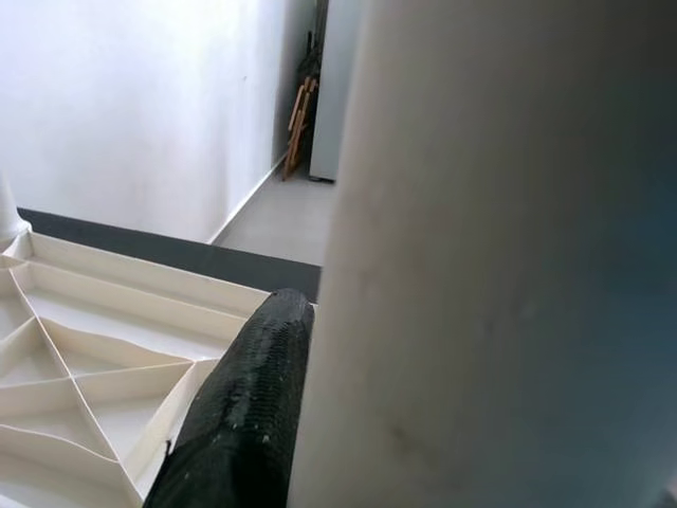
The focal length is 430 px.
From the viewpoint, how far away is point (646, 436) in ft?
0.18

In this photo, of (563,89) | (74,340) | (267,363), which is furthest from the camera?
(74,340)

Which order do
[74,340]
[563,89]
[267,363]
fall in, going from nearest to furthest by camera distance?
1. [563,89]
2. [267,363]
3. [74,340]

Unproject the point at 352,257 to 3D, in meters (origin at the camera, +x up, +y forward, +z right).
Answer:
(-0.001, 0.061, 0.001)

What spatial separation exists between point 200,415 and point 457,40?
0.06 meters

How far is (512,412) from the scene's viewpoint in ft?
0.17

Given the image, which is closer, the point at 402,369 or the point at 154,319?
the point at 402,369

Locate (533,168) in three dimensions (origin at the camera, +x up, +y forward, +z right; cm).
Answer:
(0.9, 4.5, 1.9)

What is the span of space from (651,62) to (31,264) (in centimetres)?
56.4

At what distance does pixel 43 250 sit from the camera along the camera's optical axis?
19.38 inches

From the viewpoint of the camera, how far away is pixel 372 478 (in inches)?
2.38

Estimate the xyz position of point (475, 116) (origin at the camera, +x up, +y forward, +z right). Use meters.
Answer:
(0.015, 0.046, 0.014)

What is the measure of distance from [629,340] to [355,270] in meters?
0.03

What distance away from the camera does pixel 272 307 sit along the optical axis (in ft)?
0.31

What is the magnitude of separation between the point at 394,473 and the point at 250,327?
3.8 cm

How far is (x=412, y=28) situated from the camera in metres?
0.05

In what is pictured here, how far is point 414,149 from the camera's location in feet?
0.17

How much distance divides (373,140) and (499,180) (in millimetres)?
32

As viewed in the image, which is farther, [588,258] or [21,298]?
[21,298]

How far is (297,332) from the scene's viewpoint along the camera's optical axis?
0.08 m

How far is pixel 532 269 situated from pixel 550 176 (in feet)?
0.03

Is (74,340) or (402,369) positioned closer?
(402,369)

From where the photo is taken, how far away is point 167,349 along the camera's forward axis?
406 mm
